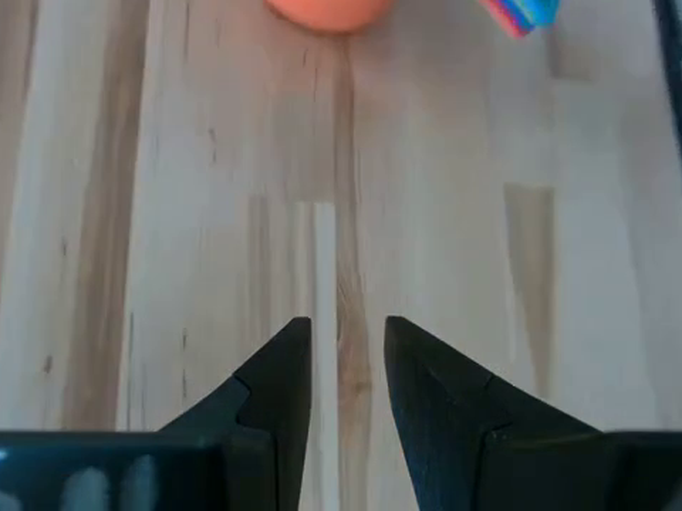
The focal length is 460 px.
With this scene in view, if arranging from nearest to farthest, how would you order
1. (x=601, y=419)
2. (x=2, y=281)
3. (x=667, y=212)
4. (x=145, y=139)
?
1. (x=2, y=281)
2. (x=145, y=139)
3. (x=601, y=419)
4. (x=667, y=212)

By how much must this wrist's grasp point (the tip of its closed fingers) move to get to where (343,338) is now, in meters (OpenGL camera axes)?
(-0.002, -0.016, -0.093)

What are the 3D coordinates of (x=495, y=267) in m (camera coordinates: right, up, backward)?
(0.077, -0.006, -0.236)

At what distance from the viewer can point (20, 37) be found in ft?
0.599

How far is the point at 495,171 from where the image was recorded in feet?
0.816

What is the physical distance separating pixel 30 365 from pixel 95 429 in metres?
0.034

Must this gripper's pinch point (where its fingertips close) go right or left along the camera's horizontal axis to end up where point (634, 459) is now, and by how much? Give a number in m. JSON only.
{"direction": "right", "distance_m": 0.020}

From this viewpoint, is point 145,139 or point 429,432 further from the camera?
point 145,139

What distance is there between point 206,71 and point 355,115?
73 millimetres

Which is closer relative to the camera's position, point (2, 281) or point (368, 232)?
point (2, 281)

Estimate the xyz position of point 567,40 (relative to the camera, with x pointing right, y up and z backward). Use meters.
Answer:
(0.137, 0.131, -0.287)

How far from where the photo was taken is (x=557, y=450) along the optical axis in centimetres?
4.7

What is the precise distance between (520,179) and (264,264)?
14.7 cm

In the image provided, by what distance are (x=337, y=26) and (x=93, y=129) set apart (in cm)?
12.0

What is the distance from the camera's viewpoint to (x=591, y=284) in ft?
0.833

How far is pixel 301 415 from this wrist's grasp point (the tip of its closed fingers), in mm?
31

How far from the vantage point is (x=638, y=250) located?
0.270m

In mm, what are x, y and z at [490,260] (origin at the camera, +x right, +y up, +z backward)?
(75, -3, -236)

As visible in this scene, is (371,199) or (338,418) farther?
(371,199)

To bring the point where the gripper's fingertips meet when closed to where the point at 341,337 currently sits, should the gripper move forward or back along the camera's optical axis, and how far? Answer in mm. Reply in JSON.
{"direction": "forward", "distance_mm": 93}

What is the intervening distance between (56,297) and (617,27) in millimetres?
355

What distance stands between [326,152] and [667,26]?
0.881 ft

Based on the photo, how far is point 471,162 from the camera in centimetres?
24.5

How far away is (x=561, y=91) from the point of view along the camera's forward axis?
0.907 feet

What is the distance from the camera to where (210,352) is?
0.600 feet

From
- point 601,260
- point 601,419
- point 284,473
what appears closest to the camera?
point 284,473

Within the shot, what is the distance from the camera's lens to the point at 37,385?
6.31 inches
